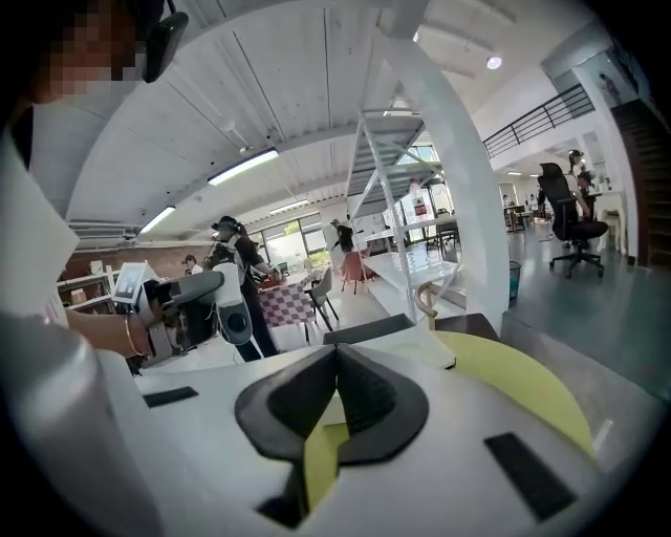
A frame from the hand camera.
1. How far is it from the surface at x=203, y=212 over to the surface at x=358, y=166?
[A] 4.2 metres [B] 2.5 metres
A
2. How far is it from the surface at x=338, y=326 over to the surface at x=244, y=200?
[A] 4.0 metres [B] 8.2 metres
A
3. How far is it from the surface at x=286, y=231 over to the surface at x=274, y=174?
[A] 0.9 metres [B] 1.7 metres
B
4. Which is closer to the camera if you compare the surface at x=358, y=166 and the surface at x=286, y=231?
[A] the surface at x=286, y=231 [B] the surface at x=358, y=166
B
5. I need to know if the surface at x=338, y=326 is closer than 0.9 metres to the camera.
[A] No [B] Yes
A
